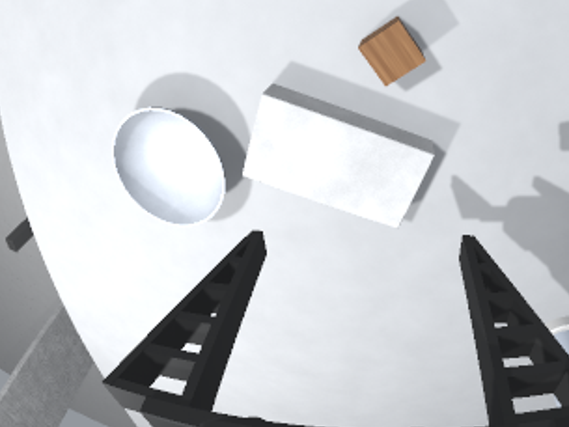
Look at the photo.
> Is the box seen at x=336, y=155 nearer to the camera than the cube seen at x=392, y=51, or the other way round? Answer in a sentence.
That would be the cube.
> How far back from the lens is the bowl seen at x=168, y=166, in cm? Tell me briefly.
Roughly 47 centimeters.
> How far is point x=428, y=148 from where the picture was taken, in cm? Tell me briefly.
Around 35 centimeters.
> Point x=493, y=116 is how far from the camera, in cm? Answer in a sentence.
Point x=493, y=116 sits about 34 centimeters away.
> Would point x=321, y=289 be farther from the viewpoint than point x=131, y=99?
Yes.
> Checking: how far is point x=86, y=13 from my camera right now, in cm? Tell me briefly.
39 centimeters.
